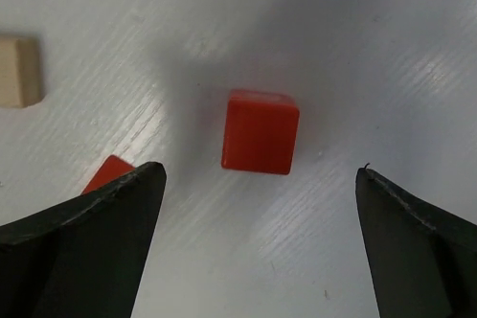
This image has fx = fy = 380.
To get my fingers lined up with the tan slab at pixel (3, 71), which way and how far do I move sideways? A rough figure will do. Reply in plain English. -> 105 millimetres to the left to line up with the tan slab at pixel (3, 71).
Does the ray from the fingers go within 21 millimetres of the red-orange cube at pixel (261, 130)? -> Yes.
How far forward is the red-orange cube at pixel (261, 130), measured from the fingertips along where the gripper points? A rough figure will do. Tell me briefly. -> 15 millimetres in the pointing direction.
How far ahead of the fingertips, along the approach axis, is the tan slab at pixel (3, 71)? A rough figure will do. Tell me briefly. -> 33 millimetres along the approach axis.
